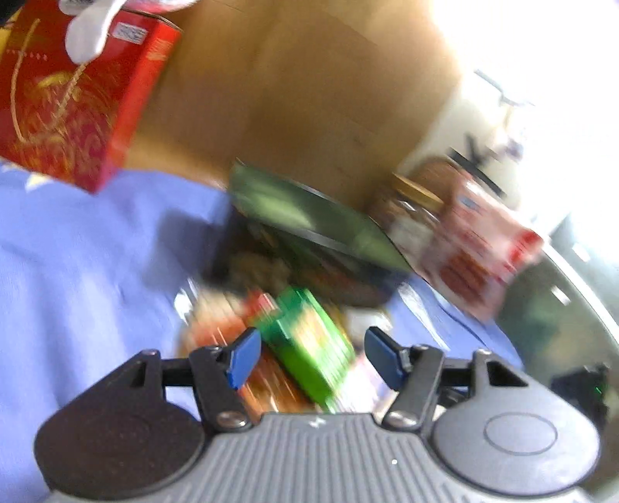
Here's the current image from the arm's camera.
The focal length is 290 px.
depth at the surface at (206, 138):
34 centimeters
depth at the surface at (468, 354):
39 centimeters
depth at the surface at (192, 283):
21 centimeters
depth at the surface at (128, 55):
16 centimeters
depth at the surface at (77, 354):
12 centimeters
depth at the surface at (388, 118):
39 centimeters
